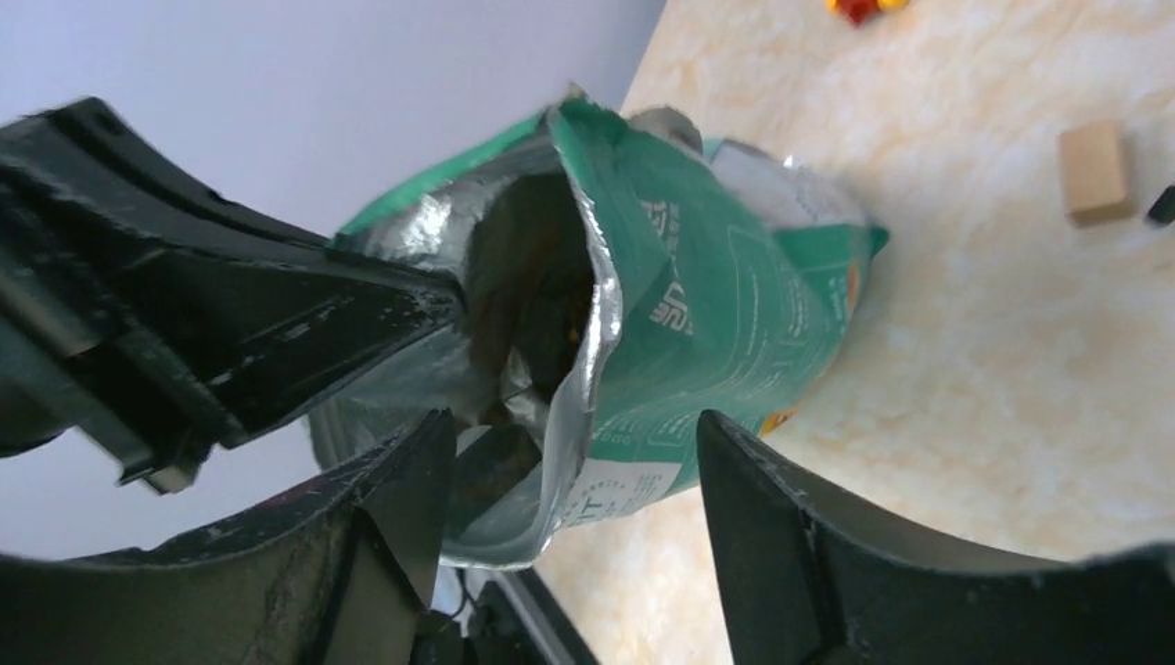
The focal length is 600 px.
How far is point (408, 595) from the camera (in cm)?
10.5
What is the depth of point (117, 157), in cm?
16.3
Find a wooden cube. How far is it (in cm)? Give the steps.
Position in the image: (1099, 204)
Edges: (1086, 126), (1103, 222)
Size in pixels = √((1103 - 1086)² + (222 - 126)²) = 97 px
Physical size ≈ 5.4 cm
Depth = focal length · physical size / size in pixels = 600 · 5.4 / 97 = 33.4 cm
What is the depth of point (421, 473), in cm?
11.3
